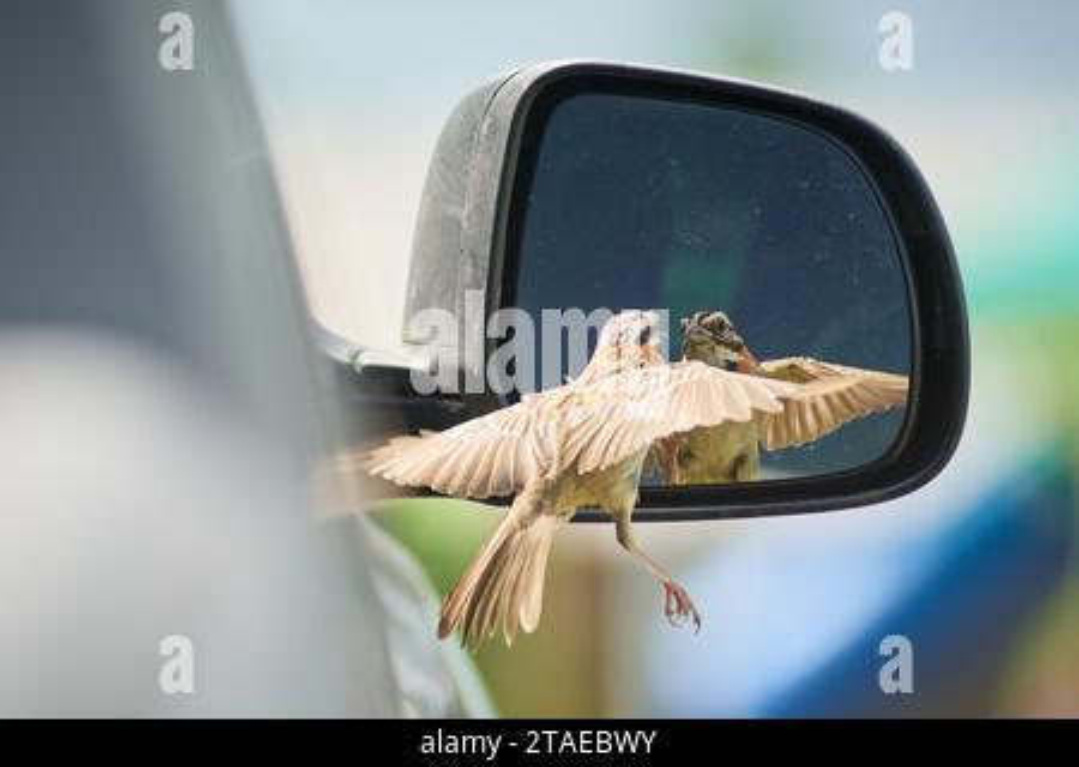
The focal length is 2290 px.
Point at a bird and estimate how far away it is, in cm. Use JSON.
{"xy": [567, 468], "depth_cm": 84.4}
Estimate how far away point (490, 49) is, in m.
0.966
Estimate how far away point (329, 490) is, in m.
0.672
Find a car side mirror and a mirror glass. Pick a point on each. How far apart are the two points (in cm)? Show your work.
Car side mirror: at (708, 260), depth ≈ 88.2 cm
Mirror glass: at (720, 269), depth ≈ 88.7 cm
Gap across the image ≈ 0.6 cm
Depth gap = 88.7 - 88.2 = 0.5 cm
Total distance = sqrt(gap across the image^2 + depth gap^2) = sqrt(0.6^2 + 0.5^2) = 0.8 cm
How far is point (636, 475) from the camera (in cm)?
84.3
